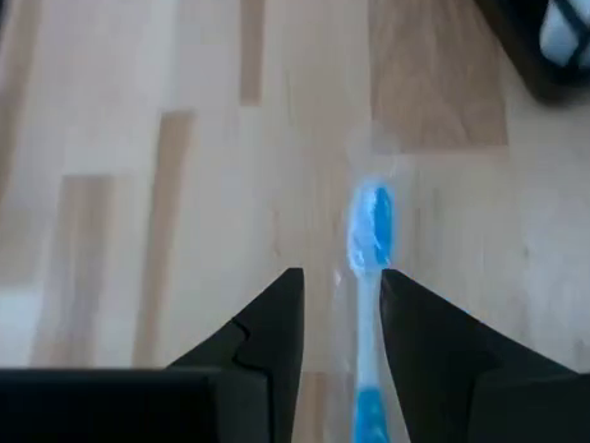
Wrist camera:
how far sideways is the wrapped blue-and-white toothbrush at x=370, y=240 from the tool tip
1.2 cm to the right

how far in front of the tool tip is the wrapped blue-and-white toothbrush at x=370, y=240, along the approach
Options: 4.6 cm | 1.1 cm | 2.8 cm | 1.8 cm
2.8 cm

